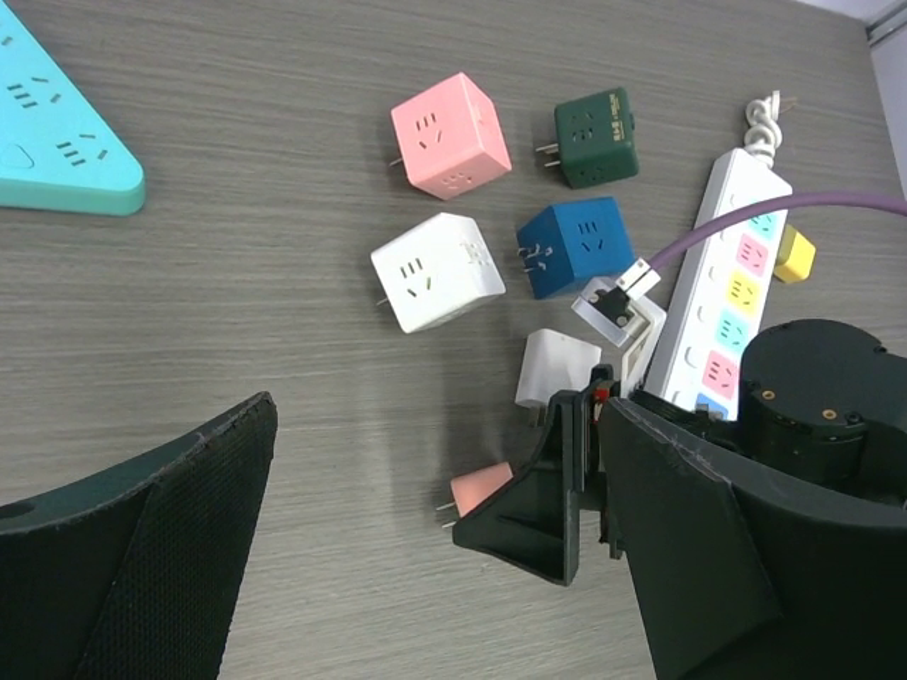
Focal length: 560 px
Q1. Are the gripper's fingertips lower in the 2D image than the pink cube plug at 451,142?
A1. yes

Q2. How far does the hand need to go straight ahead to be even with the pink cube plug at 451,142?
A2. 26.4 centimetres

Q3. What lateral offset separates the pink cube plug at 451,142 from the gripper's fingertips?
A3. 0.3 centimetres to the right

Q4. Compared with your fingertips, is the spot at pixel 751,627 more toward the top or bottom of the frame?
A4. bottom

